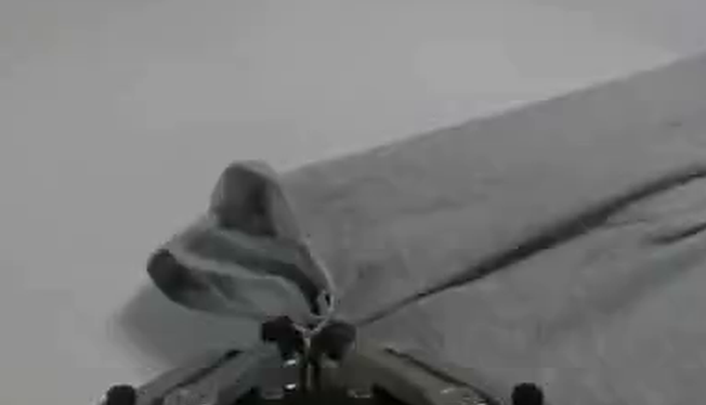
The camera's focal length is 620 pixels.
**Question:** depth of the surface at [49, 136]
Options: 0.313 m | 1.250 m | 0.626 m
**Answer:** 0.313 m

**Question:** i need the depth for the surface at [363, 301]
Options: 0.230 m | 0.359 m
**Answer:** 0.230 m

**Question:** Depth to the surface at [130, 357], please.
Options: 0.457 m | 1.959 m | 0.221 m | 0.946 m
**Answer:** 0.221 m

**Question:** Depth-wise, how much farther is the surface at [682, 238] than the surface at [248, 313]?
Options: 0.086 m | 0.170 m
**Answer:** 0.086 m

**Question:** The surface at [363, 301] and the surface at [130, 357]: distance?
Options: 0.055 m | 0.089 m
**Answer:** 0.089 m

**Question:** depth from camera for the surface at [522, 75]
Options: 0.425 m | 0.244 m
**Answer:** 0.425 m

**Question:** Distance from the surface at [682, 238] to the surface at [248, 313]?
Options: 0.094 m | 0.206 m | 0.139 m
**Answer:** 0.206 m

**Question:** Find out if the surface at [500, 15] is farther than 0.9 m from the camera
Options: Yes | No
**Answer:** No

